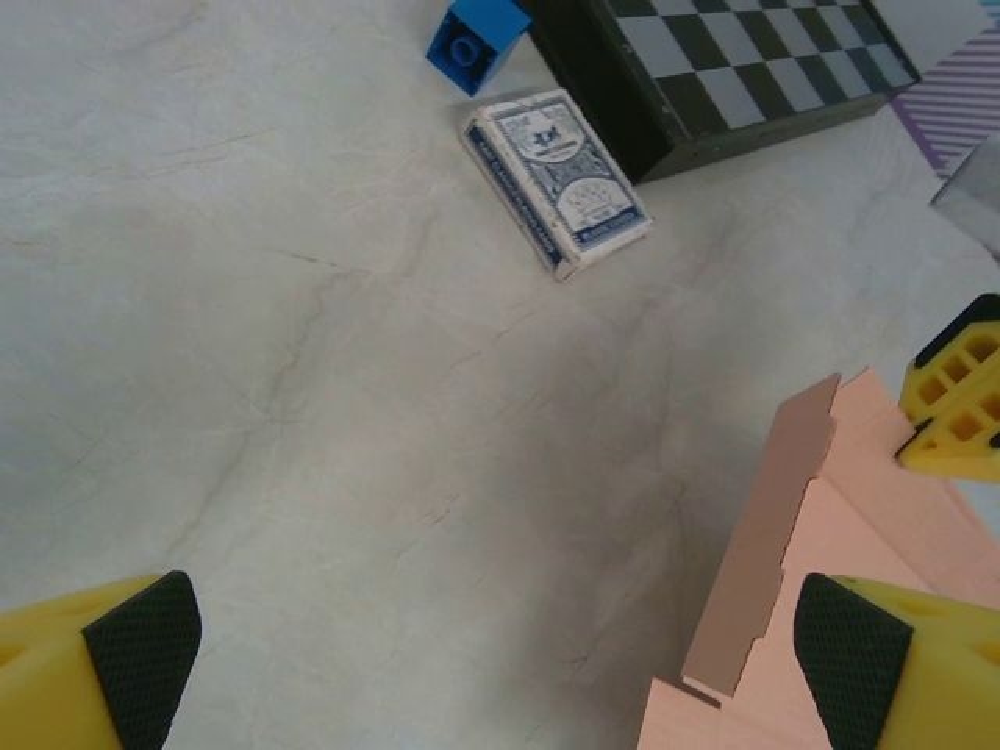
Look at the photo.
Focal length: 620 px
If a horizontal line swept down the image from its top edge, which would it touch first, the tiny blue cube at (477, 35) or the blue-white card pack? the tiny blue cube
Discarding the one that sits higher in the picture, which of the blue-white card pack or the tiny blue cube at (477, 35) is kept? the blue-white card pack
